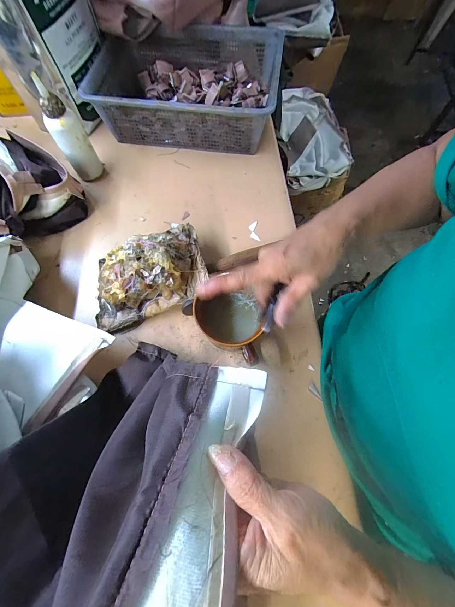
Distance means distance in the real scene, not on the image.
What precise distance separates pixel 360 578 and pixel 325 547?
0.027 m

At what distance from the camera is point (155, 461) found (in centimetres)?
14.8

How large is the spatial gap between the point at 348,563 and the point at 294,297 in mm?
173

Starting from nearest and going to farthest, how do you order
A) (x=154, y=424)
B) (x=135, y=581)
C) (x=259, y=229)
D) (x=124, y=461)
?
(x=135, y=581) → (x=154, y=424) → (x=124, y=461) → (x=259, y=229)

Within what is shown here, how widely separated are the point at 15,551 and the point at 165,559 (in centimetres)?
16.7

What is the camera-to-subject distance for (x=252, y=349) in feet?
0.991

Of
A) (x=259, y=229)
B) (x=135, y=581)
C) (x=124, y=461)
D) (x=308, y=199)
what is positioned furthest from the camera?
(x=308, y=199)

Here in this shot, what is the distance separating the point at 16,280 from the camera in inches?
13.77

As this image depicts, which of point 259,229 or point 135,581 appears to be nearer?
point 135,581

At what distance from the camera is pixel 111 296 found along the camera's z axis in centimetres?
32.7

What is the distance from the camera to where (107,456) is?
0.219 metres

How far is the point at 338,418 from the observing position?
0.939 feet

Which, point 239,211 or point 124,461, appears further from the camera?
point 239,211

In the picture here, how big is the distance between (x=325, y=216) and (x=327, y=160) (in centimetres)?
90.0

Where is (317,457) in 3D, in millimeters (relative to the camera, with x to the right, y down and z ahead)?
(102, 175, 296)

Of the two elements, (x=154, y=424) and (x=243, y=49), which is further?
(x=243, y=49)

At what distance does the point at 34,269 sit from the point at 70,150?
0.626ft

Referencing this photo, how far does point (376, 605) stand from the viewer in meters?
0.135

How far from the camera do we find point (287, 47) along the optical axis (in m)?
1.244

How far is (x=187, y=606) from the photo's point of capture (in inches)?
4.49

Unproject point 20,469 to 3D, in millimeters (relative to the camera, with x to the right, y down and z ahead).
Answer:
(-172, 138, 216)

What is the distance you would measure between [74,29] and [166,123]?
18.2cm

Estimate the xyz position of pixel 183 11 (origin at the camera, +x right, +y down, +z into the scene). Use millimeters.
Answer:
(-78, -521, 465)
